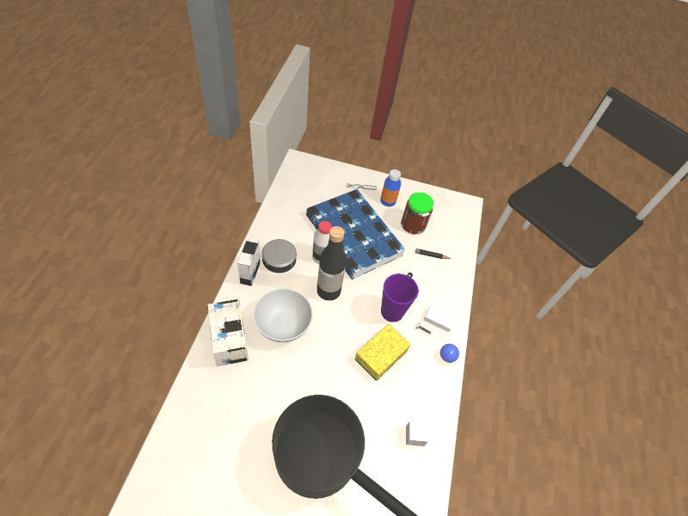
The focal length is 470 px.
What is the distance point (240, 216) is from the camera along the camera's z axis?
237.8 centimetres

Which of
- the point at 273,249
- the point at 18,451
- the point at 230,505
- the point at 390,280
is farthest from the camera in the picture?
the point at 18,451

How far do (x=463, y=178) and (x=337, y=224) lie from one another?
1.646 meters

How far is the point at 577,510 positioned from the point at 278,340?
4.740 feet

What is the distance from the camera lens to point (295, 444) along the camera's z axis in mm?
944

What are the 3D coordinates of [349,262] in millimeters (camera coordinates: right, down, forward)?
(14, 12, 1181)

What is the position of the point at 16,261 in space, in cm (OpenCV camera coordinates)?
(-145.2, 1.7, 210.5)

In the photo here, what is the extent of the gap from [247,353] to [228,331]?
0.200 feet

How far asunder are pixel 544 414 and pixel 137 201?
2114 millimetres

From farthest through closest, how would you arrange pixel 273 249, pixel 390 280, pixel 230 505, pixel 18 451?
pixel 18 451, pixel 273 249, pixel 390 280, pixel 230 505

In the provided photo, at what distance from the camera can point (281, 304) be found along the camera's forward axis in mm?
1111

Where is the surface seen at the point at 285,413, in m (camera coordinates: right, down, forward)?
(-0.110, 0.295, 0.901)

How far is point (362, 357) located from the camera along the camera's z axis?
40.45 inches

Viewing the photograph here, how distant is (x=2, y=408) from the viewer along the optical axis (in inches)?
68.90

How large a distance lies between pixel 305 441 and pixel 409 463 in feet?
0.698

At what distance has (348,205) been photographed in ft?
4.229

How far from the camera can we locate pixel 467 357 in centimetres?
205.6

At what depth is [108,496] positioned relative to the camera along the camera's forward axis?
5.319 ft

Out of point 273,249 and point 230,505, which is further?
point 273,249

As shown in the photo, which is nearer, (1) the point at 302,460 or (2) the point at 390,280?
(1) the point at 302,460

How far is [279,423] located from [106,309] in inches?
56.71

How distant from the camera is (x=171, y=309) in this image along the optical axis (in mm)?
2048
